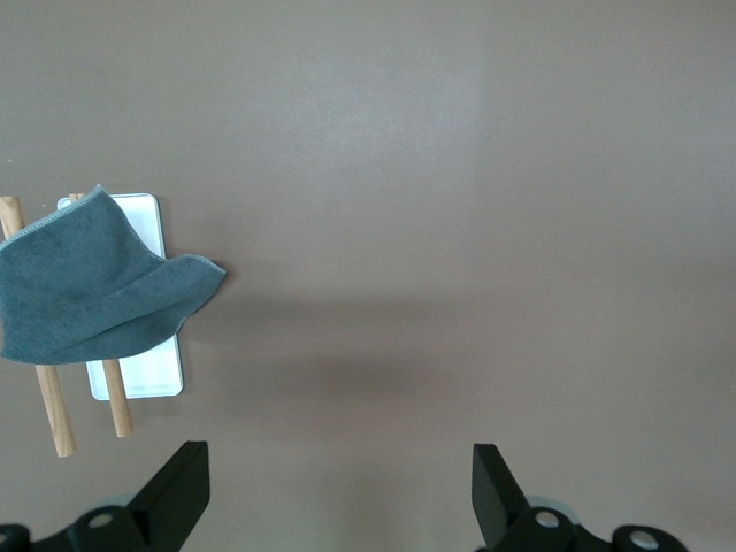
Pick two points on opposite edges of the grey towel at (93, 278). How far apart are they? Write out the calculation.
Physical size ≈ 15.8 cm
Edges: (56, 212), (136, 354)
Size in the image = √((136 - 56)² + (354 - 212)²) = 163 px
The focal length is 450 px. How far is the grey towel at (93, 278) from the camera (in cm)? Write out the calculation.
Depth = focal length · physical size / size in the image = 450 · 15.8 / 163 = 43.6 cm
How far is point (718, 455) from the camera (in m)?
0.603
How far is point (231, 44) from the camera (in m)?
0.457
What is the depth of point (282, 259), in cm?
51.3
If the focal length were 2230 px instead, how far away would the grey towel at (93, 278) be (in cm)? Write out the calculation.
Depth = focal length · physical size / size in the image = 2230 · 15.8 / 163 = 216.2 cm
